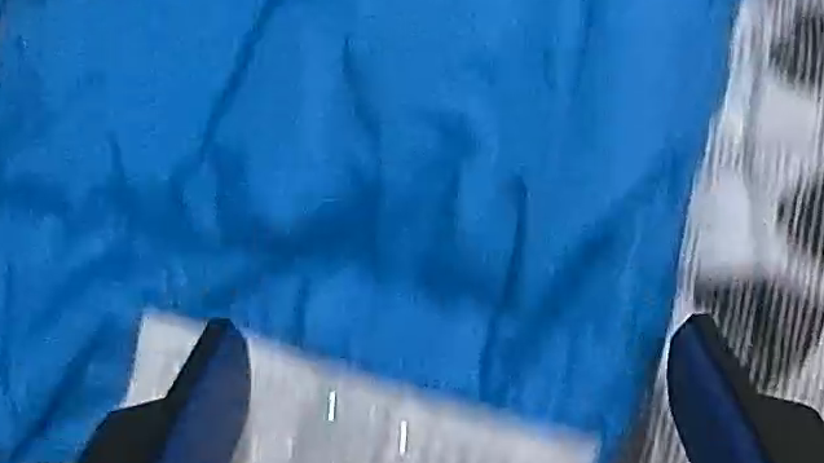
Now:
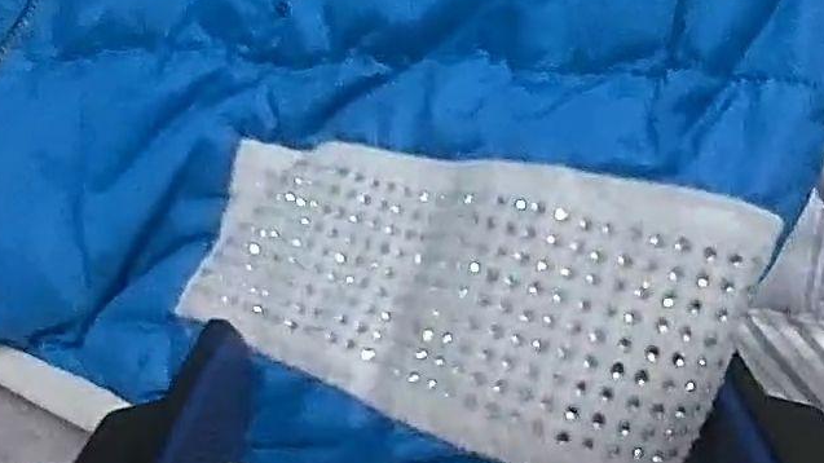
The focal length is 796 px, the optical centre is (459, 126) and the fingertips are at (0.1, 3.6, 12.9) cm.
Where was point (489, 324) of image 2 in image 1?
out of view
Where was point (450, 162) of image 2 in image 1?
[318, 364]
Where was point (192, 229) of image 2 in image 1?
[103, 389]
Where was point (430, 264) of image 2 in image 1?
[299, 456]
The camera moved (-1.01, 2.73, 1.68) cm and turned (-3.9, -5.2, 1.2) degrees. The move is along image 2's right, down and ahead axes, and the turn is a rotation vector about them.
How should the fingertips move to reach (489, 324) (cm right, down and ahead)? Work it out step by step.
Same point in image 1: out of view, so can't triangulate
Depth by eye ≈ 10.2 cm
Right of the camera = (x - centre x) × depth / focal length = (489 - 459) × 10.2 / 796 = 0.4 cm
Down from the camera = (y - centre y) × depth / focal length = (324 - 126) × 10.2 / 796 = 2.5 cm
Offset = (right, down, depth) - fingertips = (0.4, 2.5, 10.2) - (0.1, 3.6, 12.9) = (0.3, -1.1, -2.7) cm
If I closed now, would that point be between the fingertips? maybe
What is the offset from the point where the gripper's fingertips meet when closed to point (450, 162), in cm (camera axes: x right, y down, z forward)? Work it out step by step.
Same point in image 1: (318, 364)
Lens distortion: small
With the camera's turn undone = (318, 364) rotated by (3.9, 5.2, -1.2) degrees = (398, 306)
Parallax in y = 306 - 162 = 144 px
Pixels from centre = 306 - 126 = 180 px
Depth = (focal length × move down - pixels from centre × move ahead) / parallax = (796 × 2.73 - 180 × 1.68) / 144 = (2173.08 - 302.4) / 144 = 1870.68 / 144 = 13.0 cm
Right of the camera = (x - centre x) × depth / focal length = (450 - 459) × 13.0 / 796 = -0.1 cm
Down from the camera = (y - centre y) × depth / focal length = (162 - 126) × 13.0 / 796 = 0.6 cm
Offset = (right, down, depth) - fingertips = (-0.1, 0.6, 13.0) - (0.1, 3.6, 12.9) = (-0.2, -3.0, 0.1) cm
If I closed now, would that point be between the fingertips? no
